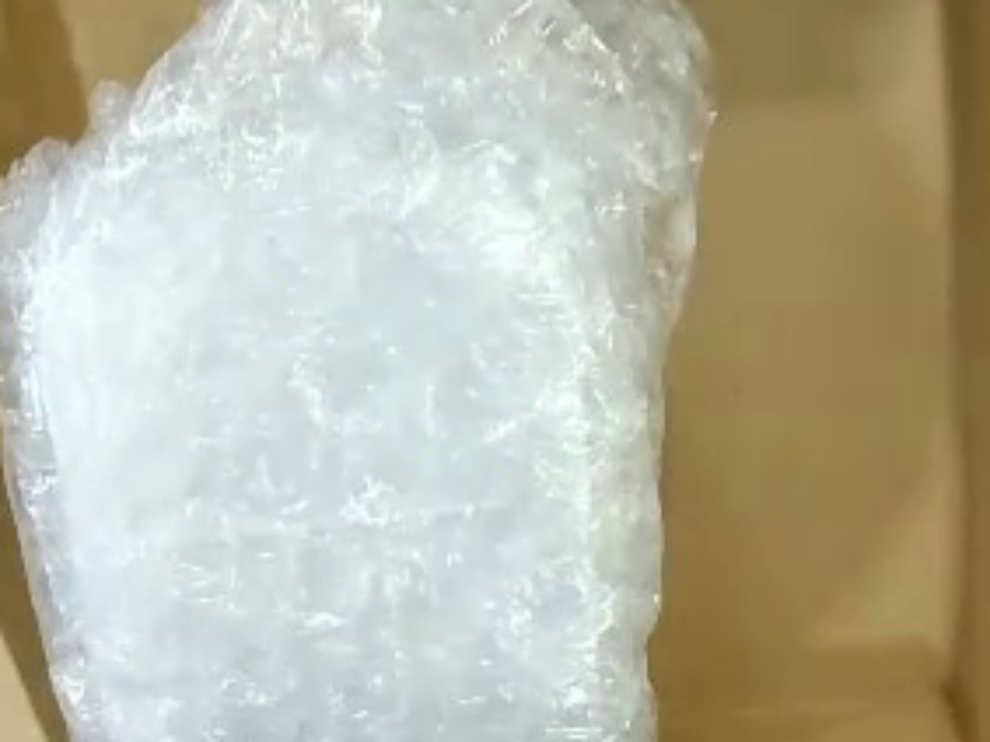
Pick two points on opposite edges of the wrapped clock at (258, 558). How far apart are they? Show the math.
True size ~ 5.4 cm
Endpoints: (27, 554), (660, 565)
Apparent size = sqrt((660 - 27)**2 + (565 - 554)**2) = 633 px
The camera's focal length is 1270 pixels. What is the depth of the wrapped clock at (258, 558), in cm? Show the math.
Distance from the camera = focal length * true size / apparent size = 1270 * 5.4 / 633 = 10.8 cm
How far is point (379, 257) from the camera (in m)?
0.097
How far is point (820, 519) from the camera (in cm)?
27.4
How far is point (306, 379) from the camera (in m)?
0.099
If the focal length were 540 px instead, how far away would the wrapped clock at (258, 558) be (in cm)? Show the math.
Distance from the camera = focal length * true size / apparent size = 540 * 5.4 / 633 = 4.6 cm
